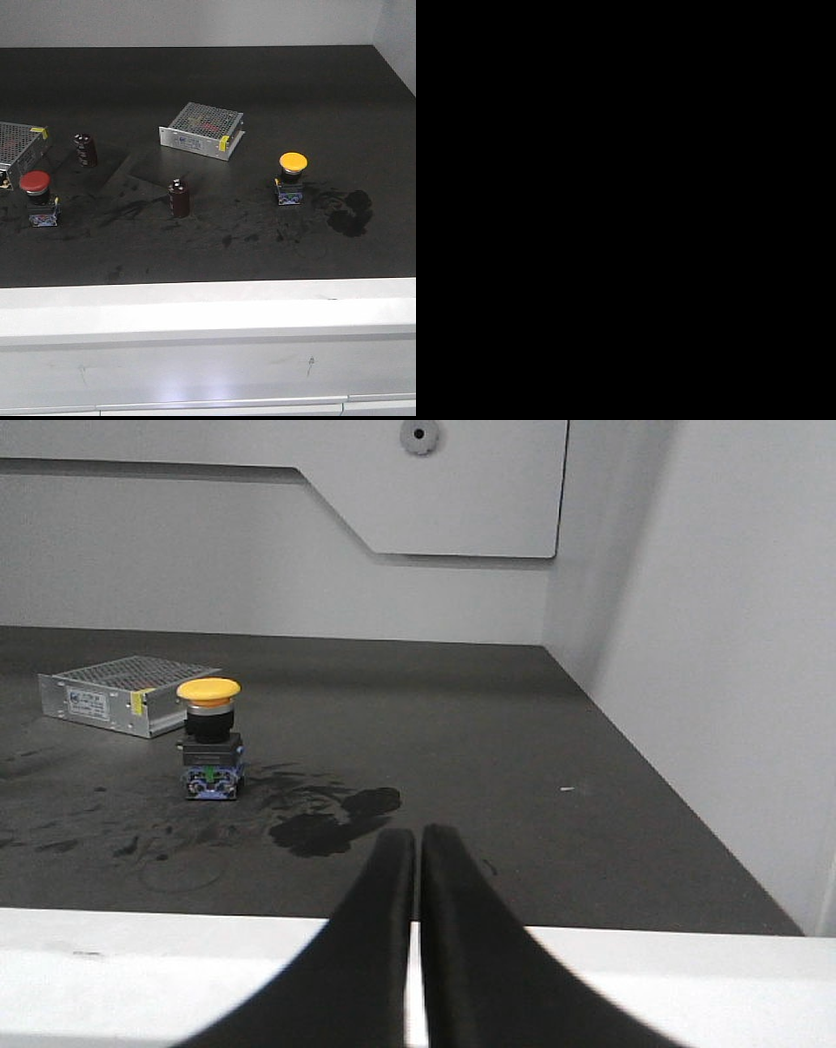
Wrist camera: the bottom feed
how much further back is the yellow switch @ [210, 741] compared to pixel [67, 857]
In cm, please. Just the number. 6.5
Say the depth of the dark stain @ [333, 819]. In cm, please. Just the number. 41.0
Give the depth of pixel [752, 681] relative to the camera. In cm, please. Just the number. 38.1
In the actual world, the dark stain @ [333, 819] is how far from the yellow switch @ [210, 741] in cm? Just the number. 9.6
Camera-to-pixel [340, 796] range in cm? Just the number. 44.2
At what distance from the camera does pixel [740, 669] appear in cm? Just the number. 39.3
Please tell me whether pixel [296, 924] or pixel [506, 472] is farther from the camera. pixel [506, 472]
From the viewpoint of this shot, is pixel [185, 672] under 40 cm away? Nope
